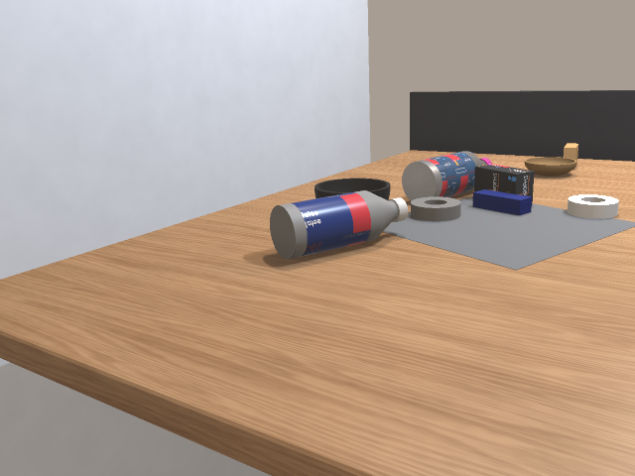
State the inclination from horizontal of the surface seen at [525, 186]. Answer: 90 deg
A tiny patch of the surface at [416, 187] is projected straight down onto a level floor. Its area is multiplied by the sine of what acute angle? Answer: 0 deg
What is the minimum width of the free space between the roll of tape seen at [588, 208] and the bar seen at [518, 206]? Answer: 48 millimetres
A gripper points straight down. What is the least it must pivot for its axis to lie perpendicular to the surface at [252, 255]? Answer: 0 deg
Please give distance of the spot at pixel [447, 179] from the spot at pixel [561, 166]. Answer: 280 millimetres
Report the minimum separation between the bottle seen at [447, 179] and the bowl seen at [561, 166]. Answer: 112 millimetres
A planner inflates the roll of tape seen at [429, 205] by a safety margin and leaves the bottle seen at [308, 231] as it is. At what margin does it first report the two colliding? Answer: 65 millimetres
